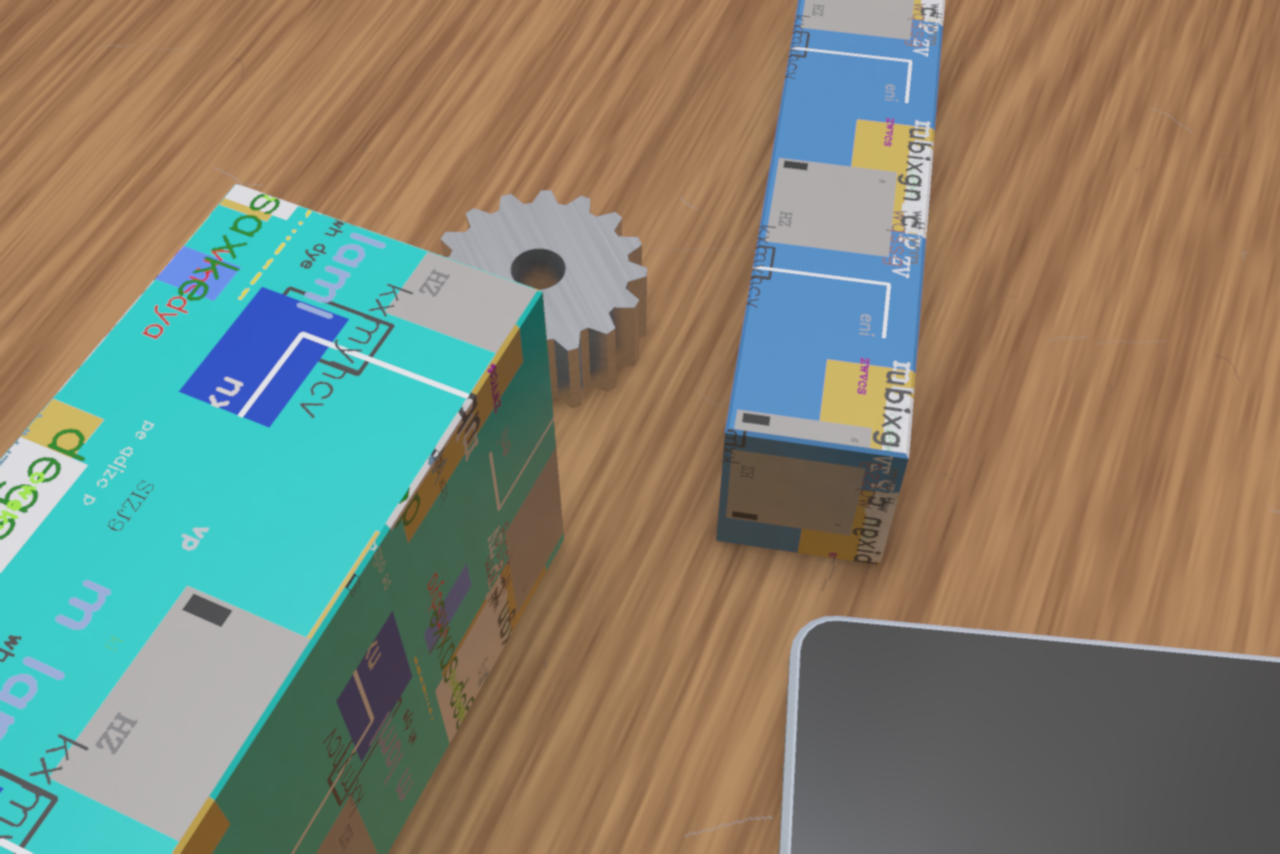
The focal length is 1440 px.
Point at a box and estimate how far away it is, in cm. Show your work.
Pixel: (836, 286)
Edge pixels: (753, 269), (922, 283)
Span in pixels = √((922 - 753)² + (283 - 269)²) = 170 px
True span ≈ 3.9 cm
Distance from the camera = focal length · true span / span in pixels = 1440 · 3.9 / 170 = 33.0 cm
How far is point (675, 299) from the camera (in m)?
0.387
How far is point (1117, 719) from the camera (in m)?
0.308
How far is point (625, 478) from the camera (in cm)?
35.4
